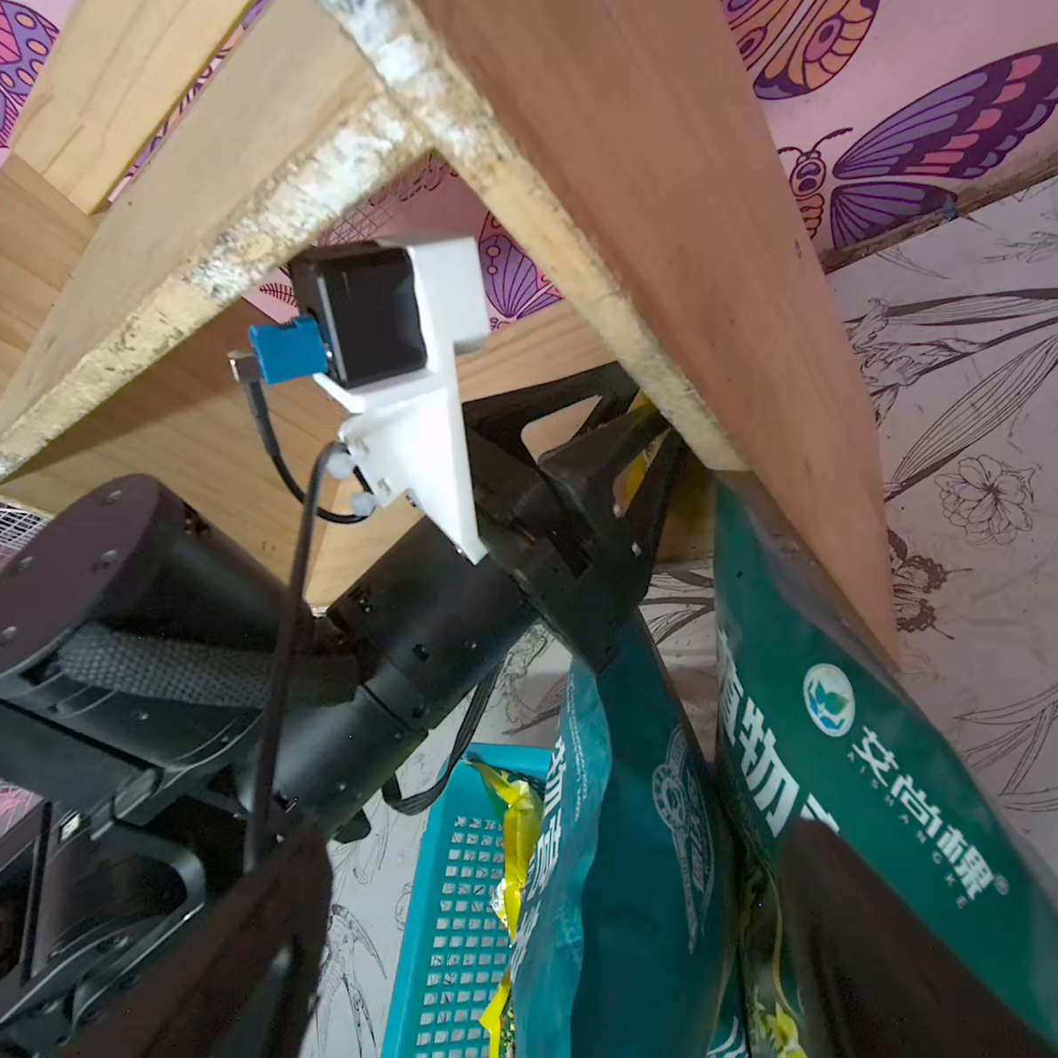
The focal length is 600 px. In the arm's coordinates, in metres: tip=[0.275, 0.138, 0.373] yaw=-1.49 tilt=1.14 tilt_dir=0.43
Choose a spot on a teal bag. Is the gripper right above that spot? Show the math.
Teal bag: pixel (623, 942)
Spot straight below the gripper: (938, 906)
Gap right in the picture ≈ -0.044 m
Gap up in the picture ≈ -0.012 m
Picture right, in the arm's axes = (cos(yaw), sin(yaw)) = (cos(-1.49), sin(-1.49)) = (0.081, -0.997)
Picture up, in the arm's axes = (-sin(yaw), cos(yaw)) = (0.997, 0.081)
Move = gap right · picture right + gap up · picture up = -0.044 · (0.081, -0.997) + (-0.012) · (0.997, 0.081) = (-0.016, 0.043) m
Goal = tip + move = (0.275, 0.138) + (-0.016, 0.043) = (0.259, 0.181) m
Distance to move = √((-0.016)² + 0.043²) = 0.046 m
Lined up (within 0.02 m)? 0.046 ≥ 0.02, so no
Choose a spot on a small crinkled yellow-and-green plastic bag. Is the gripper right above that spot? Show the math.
Small crinkled yellow-and-green plastic bag: pixel (524, 806)
Spot straight below the gripper: (938, 906)
Gap right in the picture ≈ -0.224 m
Gap up in the picture ≈ 0.054 m
Picture right, in the arm's axes = (cos(yaw), sin(yaw)) = (cos(-1.49), sin(-1.49)) = (0.081, -0.997)
Picture up, in the arm's axes = (-sin(yaw), cos(yaw)) = (0.997, 0.081)
Move = gap right · picture right + gap up · picture up = -0.224 · (0.081, -0.997) + 0.054 · (0.997, 0.081) = (0.036, 0.228) m
Goal = tip + move = (0.275, 0.138) + (0.036, 0.228) = (0.311, 0.366) m
Distance to move = √(0.036² + 0.228²) = 0.231 m
Lined up (within 0.02 m)? 0.231 ≥ 0.02, so no
